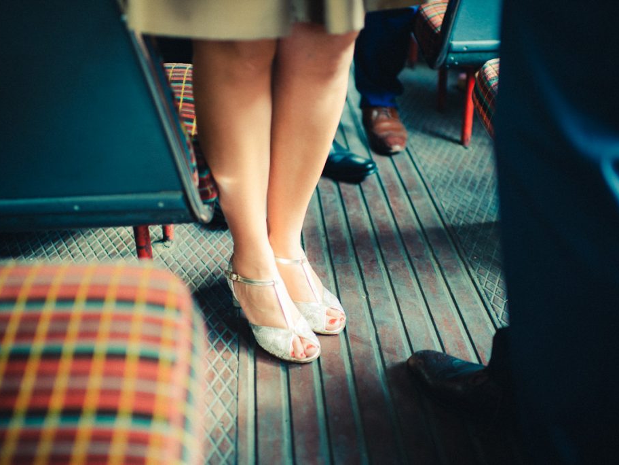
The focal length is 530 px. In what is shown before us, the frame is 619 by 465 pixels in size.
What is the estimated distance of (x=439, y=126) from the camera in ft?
6.65

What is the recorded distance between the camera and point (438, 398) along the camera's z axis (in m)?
1.01

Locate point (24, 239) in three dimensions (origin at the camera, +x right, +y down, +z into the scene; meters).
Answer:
(-0.76, 0.02, 1.40)

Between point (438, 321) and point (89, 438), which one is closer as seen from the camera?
point (89, 438)

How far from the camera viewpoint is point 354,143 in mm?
1893

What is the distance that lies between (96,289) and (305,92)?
1.71ft

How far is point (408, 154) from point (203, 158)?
1086 millimetres

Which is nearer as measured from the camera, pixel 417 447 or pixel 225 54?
pixel 225 54

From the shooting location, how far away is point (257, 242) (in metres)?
1.01

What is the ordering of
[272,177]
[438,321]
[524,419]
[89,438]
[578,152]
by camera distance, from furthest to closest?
[438,321], [272,177], [524,419], [578,152], [89,438]

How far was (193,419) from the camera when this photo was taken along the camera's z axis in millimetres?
468

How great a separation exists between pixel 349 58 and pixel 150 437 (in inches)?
26.8

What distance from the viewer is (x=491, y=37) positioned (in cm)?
150

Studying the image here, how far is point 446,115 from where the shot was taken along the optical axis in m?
2.10

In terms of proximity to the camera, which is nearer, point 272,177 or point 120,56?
point 120,56

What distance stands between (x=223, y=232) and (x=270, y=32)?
2.71ft

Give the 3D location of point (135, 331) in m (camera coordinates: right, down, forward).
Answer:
(-0.16, 0.09, 0.48)

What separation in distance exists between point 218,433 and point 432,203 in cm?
96

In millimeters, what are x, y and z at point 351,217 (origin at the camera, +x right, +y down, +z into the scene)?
(124, -43, 1546)

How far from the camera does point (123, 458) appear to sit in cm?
40

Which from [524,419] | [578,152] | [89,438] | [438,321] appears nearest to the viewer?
[89,438]

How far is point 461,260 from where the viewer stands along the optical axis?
1.39m

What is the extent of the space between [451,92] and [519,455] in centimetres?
171
